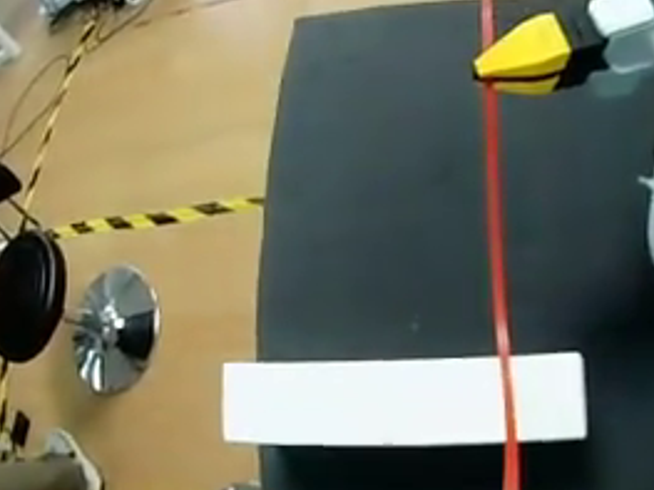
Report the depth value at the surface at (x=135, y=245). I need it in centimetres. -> 163.2 centimetres
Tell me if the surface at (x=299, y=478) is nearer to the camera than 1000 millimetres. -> yes
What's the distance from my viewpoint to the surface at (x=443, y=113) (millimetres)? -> 562 millimetres
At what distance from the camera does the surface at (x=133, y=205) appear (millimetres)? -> 1689 millimetres
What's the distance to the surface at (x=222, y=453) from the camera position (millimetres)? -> 1325 millimetres
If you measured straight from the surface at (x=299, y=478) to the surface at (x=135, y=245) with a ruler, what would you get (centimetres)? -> 131.8 centimetres
